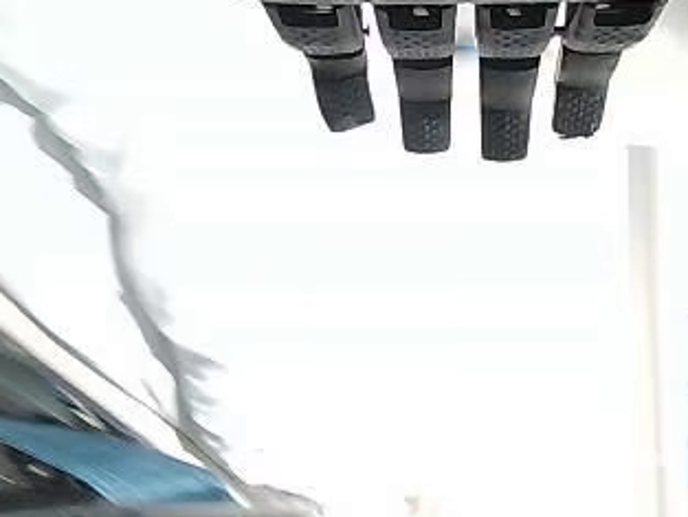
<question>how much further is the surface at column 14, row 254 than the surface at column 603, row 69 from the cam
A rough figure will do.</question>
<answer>0.18 m.</answer>
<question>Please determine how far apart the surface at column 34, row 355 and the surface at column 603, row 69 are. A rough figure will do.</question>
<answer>0.33 m.</answer>
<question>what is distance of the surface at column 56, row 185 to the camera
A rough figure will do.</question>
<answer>0.31 m.</answer>
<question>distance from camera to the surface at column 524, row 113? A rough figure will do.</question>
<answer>0.17 m.</answer>
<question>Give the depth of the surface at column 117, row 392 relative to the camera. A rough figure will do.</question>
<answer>0.42 m.</answer>
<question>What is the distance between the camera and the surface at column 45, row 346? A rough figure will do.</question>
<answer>0.38 m.</answer>
